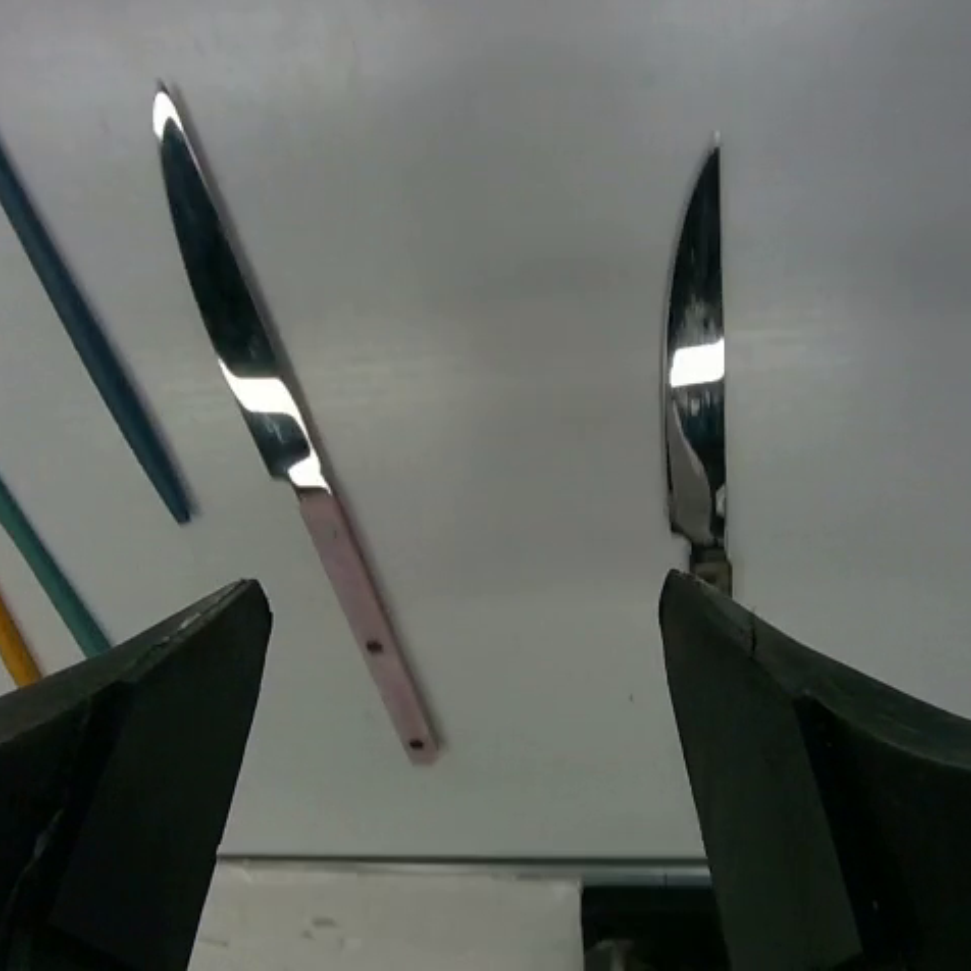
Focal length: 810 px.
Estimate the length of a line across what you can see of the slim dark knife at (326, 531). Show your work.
Actual size ≈ 22.9 cm
Edge pixels: (159, 144), (427, 762)
Apparent size = √((427 − 159)² + (762 − 144)²) = 674 px
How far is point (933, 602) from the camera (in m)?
0.26
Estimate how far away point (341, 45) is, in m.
0.20
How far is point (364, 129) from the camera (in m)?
0.21
